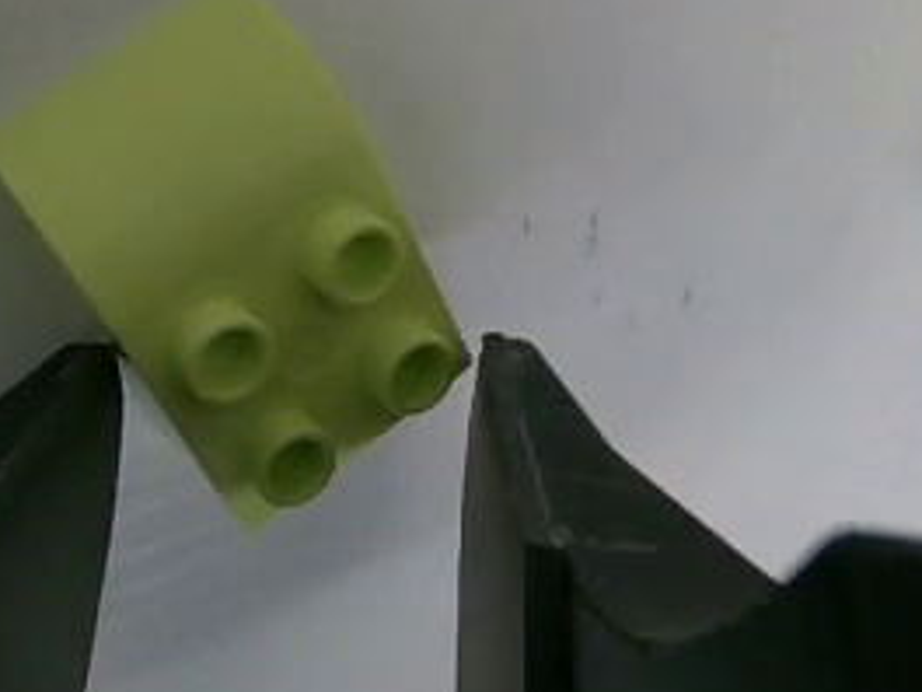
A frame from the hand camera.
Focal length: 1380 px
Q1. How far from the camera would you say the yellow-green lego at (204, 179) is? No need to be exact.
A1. Depth: 0.13 m.

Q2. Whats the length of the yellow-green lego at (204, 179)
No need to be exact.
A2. My estimate is 0.05 m.

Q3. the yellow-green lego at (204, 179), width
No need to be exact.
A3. 0.03 m or so.

